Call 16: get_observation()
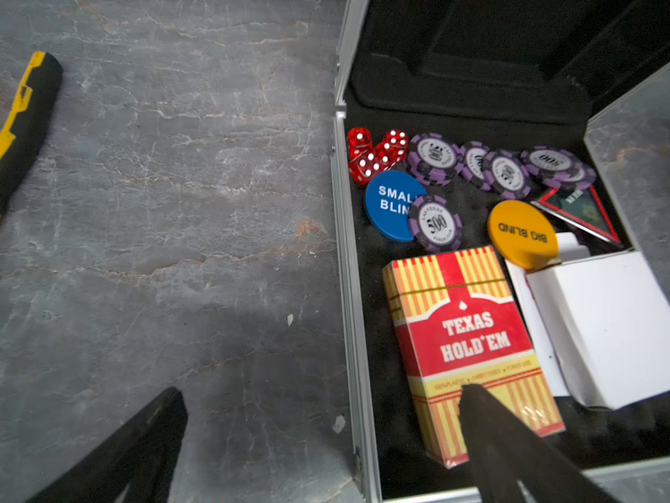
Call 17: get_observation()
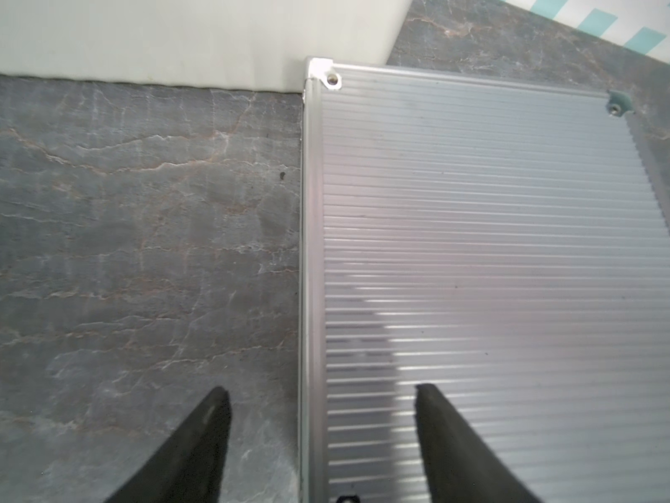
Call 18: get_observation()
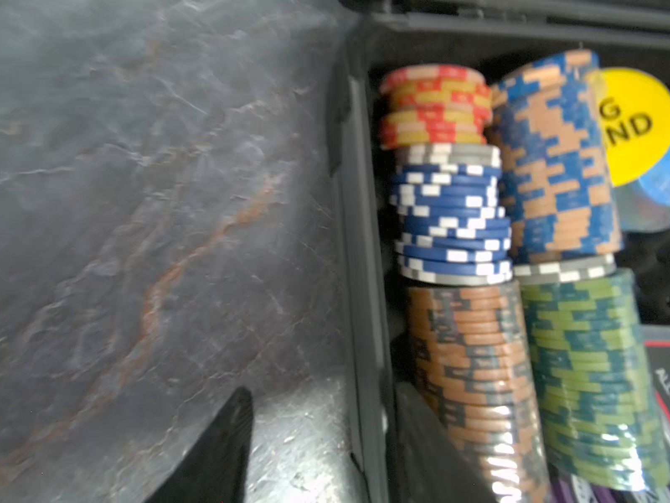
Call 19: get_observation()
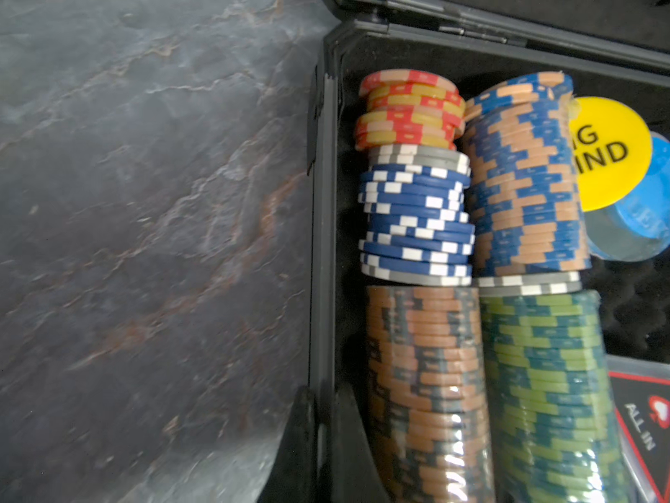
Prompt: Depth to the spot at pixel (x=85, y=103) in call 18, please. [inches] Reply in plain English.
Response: Around 4.8 inches.

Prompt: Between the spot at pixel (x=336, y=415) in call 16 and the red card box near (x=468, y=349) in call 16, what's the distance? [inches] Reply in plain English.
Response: It's about 3.1 inches.

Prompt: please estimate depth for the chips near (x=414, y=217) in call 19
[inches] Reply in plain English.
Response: The camera is 3.7 inches from the chips near (x=414, y=217) in call 19.

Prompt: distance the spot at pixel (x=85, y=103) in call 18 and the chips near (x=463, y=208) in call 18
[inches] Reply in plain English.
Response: Roughly 6.6 inches.

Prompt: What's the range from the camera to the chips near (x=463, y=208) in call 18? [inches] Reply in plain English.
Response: It's about 3.8 inches away.

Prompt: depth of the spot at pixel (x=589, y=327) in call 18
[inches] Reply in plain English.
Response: 4.1 inches or so.

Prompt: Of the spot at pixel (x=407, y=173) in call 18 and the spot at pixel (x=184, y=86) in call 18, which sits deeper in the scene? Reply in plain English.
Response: The spot at pixel (x=184, y=86) in call 18 is more distant.

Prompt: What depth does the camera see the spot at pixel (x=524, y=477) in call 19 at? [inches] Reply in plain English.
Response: 3.7 inches from the camera.

